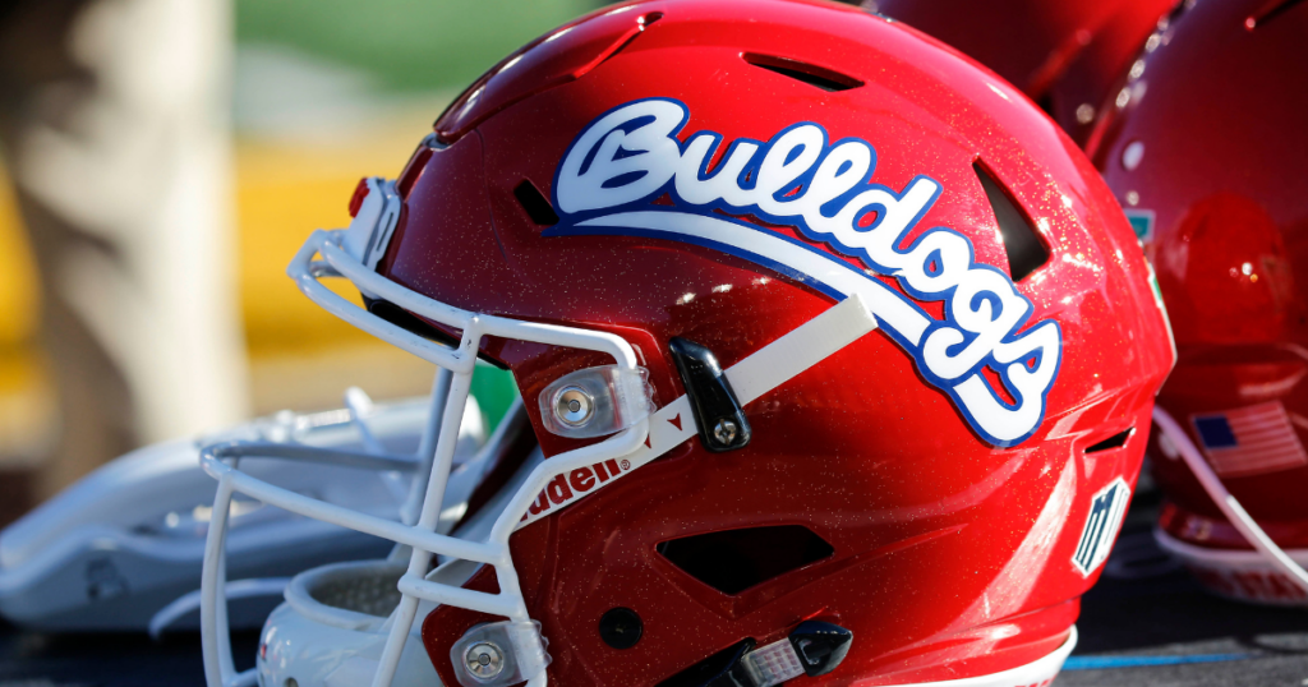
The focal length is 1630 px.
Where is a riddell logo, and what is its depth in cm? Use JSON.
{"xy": [576, 485], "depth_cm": 58.3}
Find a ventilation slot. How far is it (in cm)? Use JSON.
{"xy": [745, 556], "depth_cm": 61.3}
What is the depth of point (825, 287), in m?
0.573
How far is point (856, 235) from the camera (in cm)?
57.5
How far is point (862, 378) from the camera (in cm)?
57.7
